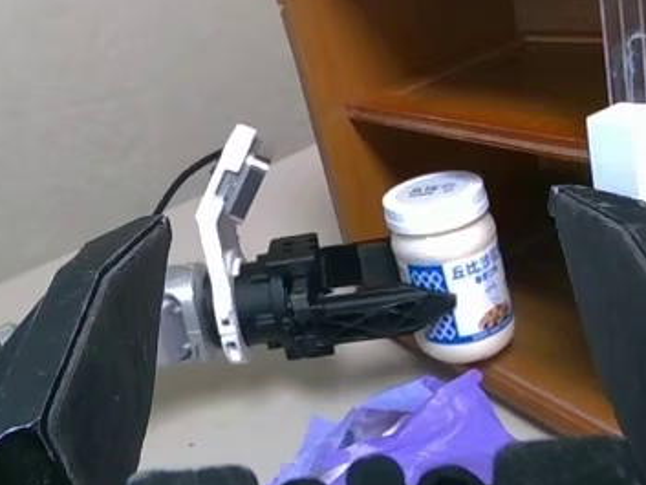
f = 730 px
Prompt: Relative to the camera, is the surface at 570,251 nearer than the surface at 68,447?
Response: nope

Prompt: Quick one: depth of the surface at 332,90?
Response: roughly 35.5cm

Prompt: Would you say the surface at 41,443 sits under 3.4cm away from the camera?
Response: nope

